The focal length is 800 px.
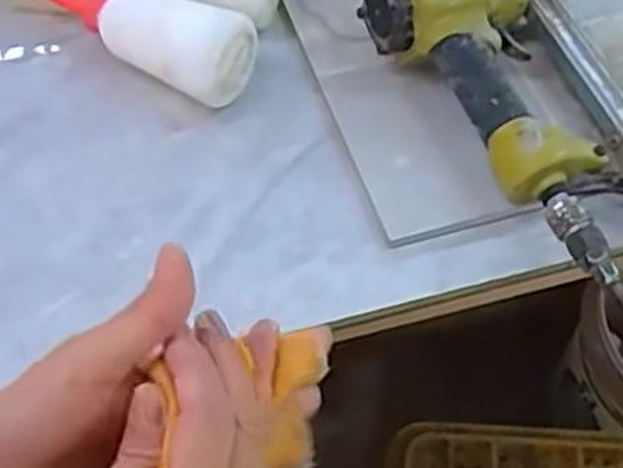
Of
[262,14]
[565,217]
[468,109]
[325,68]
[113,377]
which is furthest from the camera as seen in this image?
[262,14]

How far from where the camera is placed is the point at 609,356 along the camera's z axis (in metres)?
0.972

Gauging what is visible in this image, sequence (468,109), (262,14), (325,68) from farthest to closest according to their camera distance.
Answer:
1. (262,14)
2. (325,68)
3. (468,109)

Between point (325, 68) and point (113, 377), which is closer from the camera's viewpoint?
point (113, 377)

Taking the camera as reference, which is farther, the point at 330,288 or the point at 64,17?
the point at 64,17

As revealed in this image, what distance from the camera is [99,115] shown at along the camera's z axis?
1.836 feet

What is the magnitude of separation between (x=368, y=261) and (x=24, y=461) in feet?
0.812

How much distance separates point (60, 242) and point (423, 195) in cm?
22.8

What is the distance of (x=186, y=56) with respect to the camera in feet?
1.828

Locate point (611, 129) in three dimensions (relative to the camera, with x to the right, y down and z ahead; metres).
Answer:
(0.207, -0.072, 0.536)

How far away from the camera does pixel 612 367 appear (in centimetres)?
96.8

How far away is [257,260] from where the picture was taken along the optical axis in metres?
0.505

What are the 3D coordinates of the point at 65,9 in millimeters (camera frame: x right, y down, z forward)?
(-178, -165, 603)

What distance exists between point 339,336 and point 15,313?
0.612ft

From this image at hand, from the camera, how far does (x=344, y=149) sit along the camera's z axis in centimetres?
55.1

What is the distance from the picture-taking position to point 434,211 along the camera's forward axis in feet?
1.700

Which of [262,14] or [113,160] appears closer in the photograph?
[113,160]

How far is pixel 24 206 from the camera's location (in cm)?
51.6

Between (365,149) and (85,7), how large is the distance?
0.231 meters

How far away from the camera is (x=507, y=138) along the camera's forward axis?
1.637 ft

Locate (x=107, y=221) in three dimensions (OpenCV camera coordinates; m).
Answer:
(-0.126, -0.008, 0.513)

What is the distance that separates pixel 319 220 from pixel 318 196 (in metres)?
0.018

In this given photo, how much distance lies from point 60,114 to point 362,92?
0.681 ft
